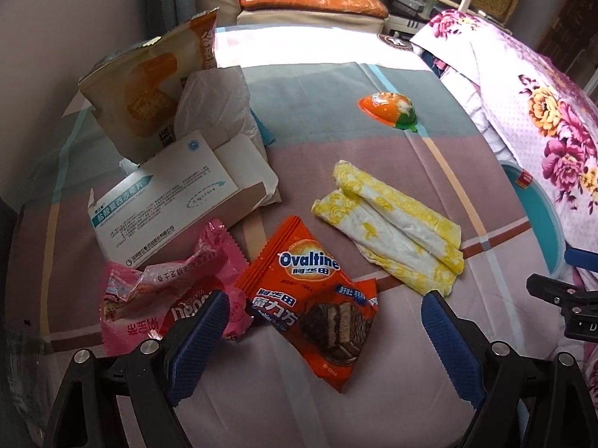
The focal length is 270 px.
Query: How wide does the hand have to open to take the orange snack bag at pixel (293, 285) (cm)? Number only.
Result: 4.9
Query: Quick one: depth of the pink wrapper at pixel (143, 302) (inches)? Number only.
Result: 4.7
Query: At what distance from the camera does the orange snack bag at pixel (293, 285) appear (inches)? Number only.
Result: 5.3
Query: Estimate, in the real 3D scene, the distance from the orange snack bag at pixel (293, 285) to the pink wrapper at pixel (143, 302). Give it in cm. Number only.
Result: 8.9
